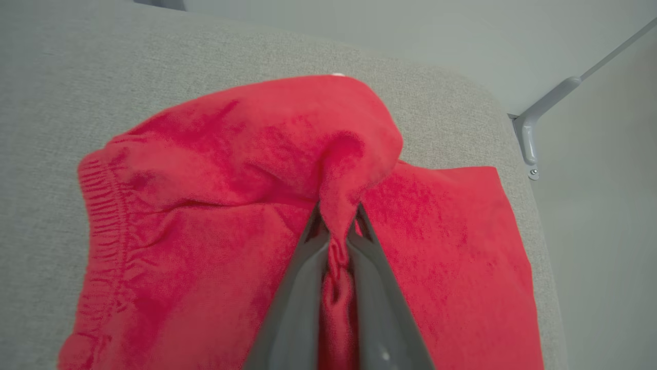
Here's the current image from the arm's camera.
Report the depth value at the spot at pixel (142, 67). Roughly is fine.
21 centimeters.

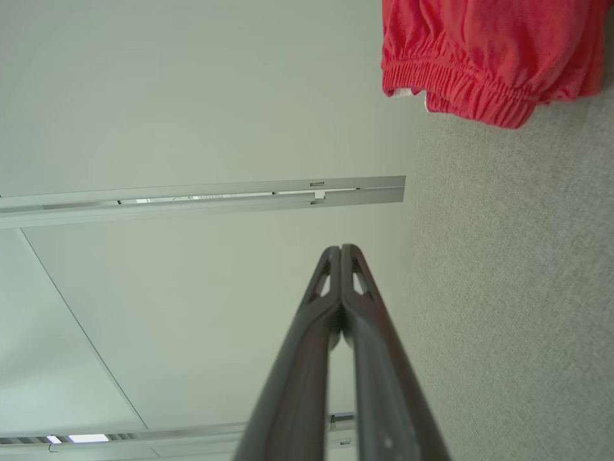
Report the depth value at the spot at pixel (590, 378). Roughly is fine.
14 centimeters.

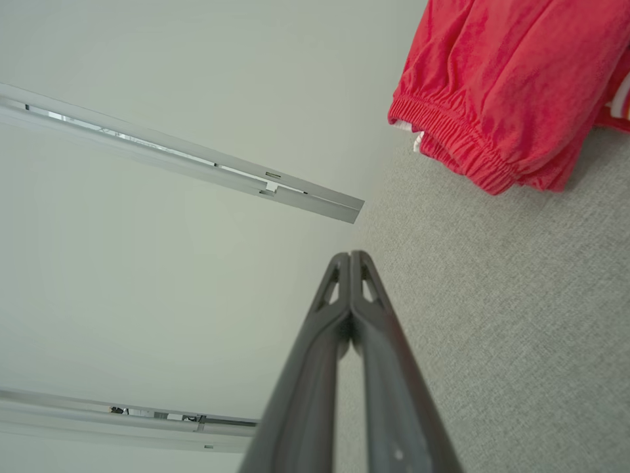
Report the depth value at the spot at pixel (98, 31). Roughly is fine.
61 centimeters.

